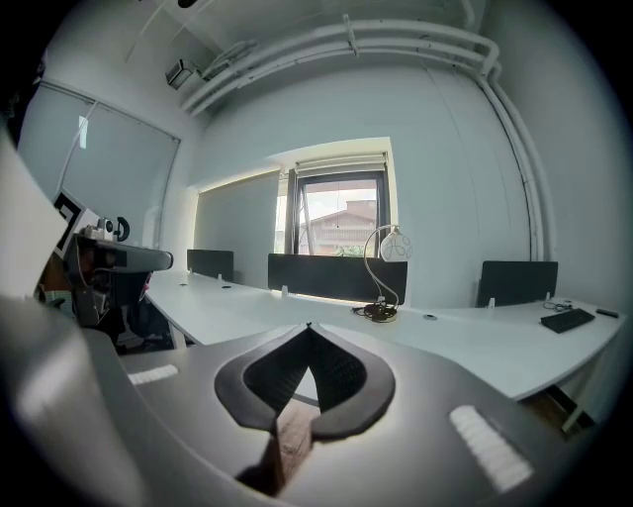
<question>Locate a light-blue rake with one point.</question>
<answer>no light-blue rake visible</answer>
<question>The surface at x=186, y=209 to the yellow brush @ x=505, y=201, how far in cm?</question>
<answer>not in this picture</answer>
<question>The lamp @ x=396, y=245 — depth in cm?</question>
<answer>53.4</answer>
